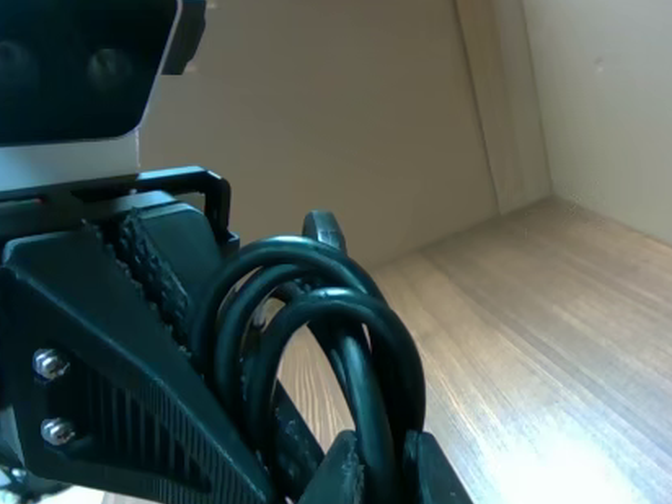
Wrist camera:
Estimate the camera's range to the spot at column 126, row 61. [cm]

11.9 cm.

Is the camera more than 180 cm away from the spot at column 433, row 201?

No.

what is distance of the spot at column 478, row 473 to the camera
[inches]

18.7 in.

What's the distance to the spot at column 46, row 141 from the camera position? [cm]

12.1 cm.

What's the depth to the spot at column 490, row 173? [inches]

36.0 in.

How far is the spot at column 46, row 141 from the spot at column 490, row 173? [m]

0.868 m.

